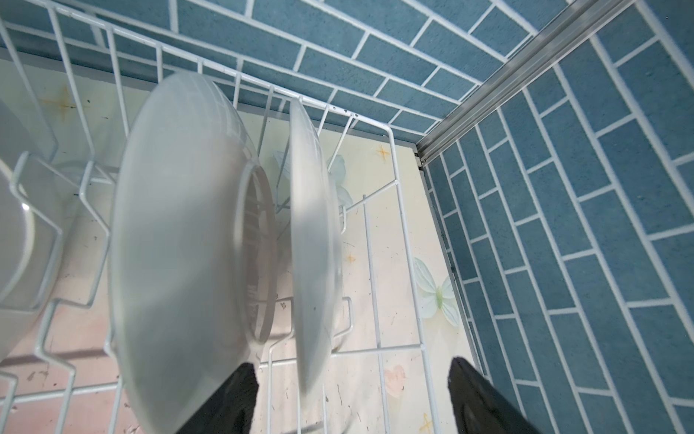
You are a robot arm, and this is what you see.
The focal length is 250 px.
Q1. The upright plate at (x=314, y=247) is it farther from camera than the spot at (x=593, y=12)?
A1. Nope.

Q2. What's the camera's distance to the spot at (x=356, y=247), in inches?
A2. Around 13.3 inches.

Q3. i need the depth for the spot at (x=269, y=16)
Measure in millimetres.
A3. Somewhere near 269 millimetres.

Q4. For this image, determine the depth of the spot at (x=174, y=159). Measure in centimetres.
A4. The depth is 9.5 centimetres.

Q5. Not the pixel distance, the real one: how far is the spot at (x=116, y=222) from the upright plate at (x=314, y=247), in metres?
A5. Close to 0.064 metres.

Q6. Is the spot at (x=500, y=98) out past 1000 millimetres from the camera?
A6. Nope.

